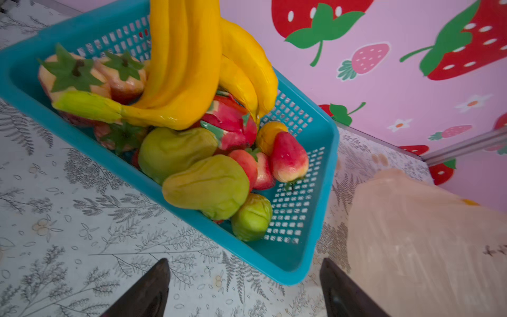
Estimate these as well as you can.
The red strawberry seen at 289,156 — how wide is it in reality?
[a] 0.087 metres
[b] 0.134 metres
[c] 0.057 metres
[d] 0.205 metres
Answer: [c]
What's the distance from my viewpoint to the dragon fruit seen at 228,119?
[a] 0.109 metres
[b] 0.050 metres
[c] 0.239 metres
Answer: [c]
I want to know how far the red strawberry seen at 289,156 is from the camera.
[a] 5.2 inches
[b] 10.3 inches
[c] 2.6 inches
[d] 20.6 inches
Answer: [b]
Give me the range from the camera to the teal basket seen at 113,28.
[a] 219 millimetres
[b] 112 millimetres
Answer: [a]
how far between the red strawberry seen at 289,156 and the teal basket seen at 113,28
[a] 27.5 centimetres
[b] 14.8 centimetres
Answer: [a]
